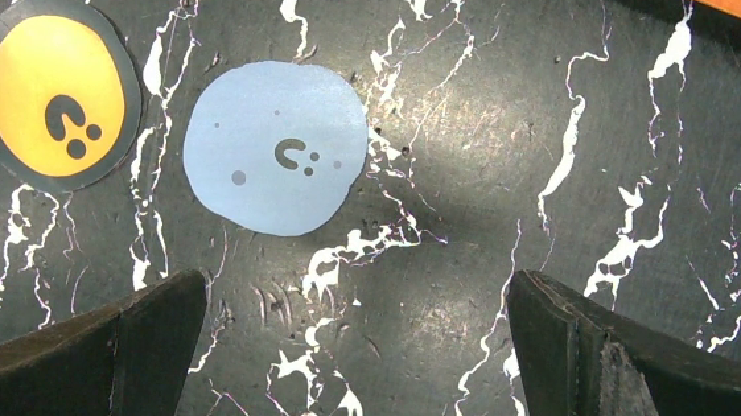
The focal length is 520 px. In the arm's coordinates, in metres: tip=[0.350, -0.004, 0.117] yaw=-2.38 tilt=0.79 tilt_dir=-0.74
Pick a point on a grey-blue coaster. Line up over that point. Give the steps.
Grey-blue coaster: pixel (275, 143)
Spot straight below the gripper: (374, 235)
Offset right in the picture ≈ -0.047 m
Offset up in the picture ≈ 0.043 m
Picture right, in the arm's axes = (cos(yaw), sin(yaw)) = (cos(-2.38), sin(-2.38)) = (-0.724, -0.690)
Picture up, in the arm's axes = (-sin(yaw), cos(yaw)) = (0.690, -0.724)
Move = offset right * picture right + offset up * picture up = -0.047 * (-0.724, -0.690) + 0.043 * (0.690, -0.724) = (0.064, 0.001) m
New position = tip + move = (0.350, -0.004) + (0.064, 0.001) = (0.414, -0.003) m
Distance to move = sqrt(0.064^2 + 0.001^2) = 0.064 m
Lined up to begin with (within 0.02 m)? 0.064 >= 0.02, so no
